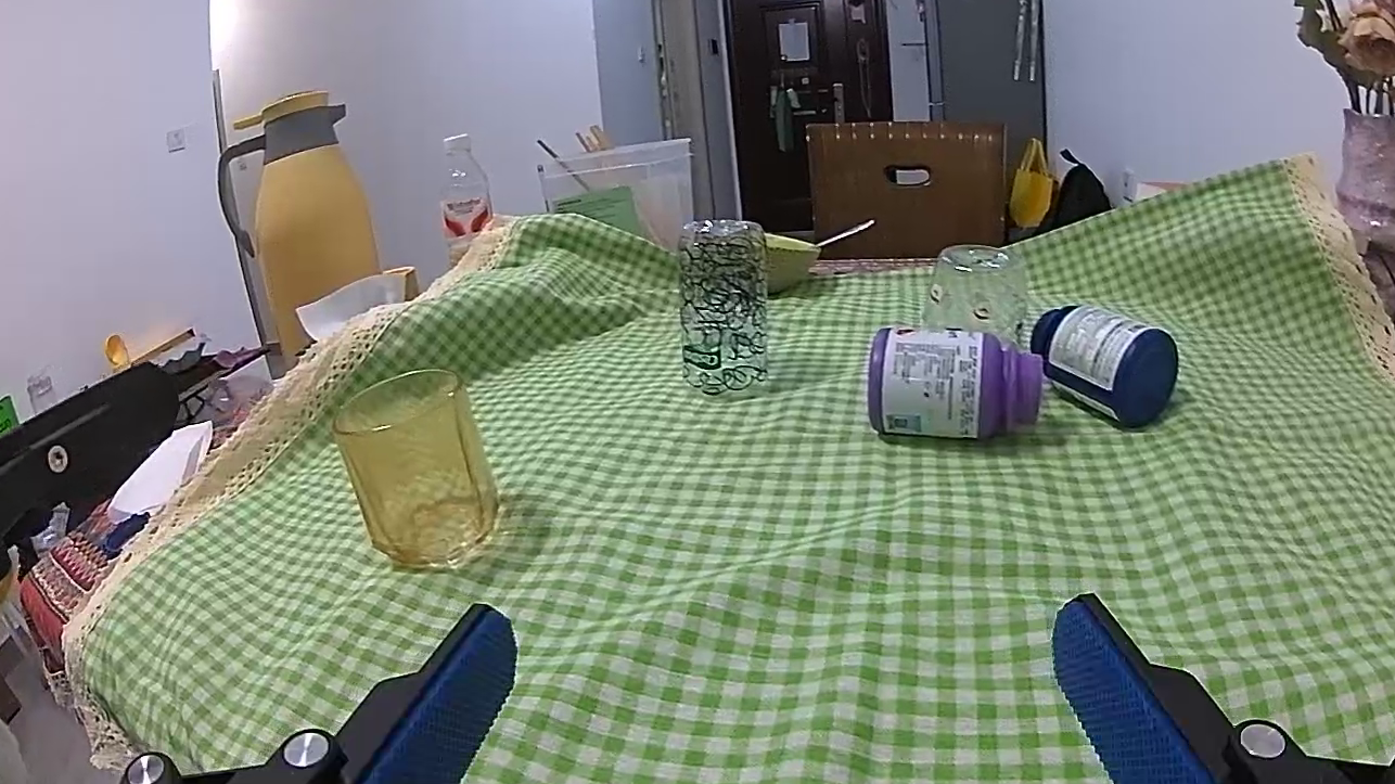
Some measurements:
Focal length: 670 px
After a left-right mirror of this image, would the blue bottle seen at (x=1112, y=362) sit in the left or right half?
Left
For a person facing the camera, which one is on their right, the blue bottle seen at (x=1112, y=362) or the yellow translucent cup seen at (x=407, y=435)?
The yellow translucent cup
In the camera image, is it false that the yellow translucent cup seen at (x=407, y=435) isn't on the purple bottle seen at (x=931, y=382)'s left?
Yes
